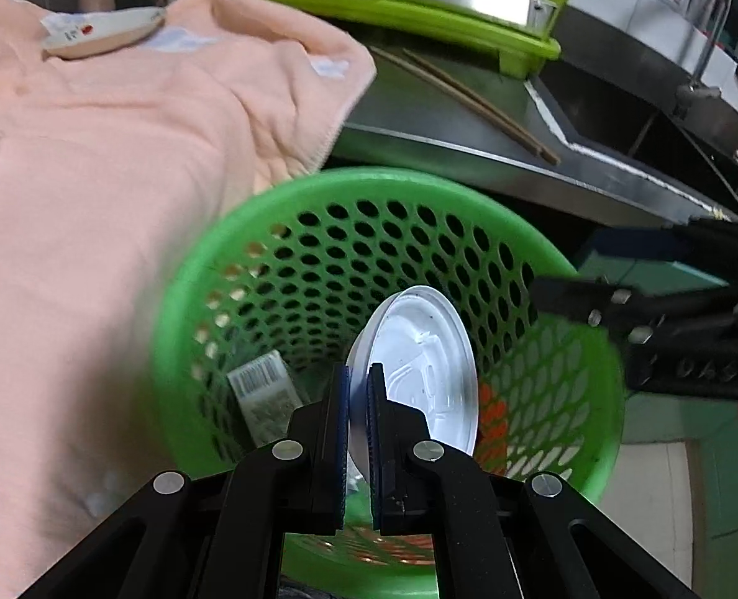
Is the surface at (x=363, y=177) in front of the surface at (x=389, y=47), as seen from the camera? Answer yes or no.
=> yes
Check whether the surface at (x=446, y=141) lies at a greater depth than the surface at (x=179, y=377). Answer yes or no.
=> yes
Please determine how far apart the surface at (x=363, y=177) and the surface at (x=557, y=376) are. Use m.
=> 0.200
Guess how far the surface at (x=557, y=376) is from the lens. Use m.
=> 0.246
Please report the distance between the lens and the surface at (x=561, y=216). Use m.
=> 0.305
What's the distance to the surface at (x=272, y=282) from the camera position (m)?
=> 0.279
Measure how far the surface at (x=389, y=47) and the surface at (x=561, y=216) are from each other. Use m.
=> 0.277
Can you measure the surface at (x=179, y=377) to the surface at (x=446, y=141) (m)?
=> 0.235
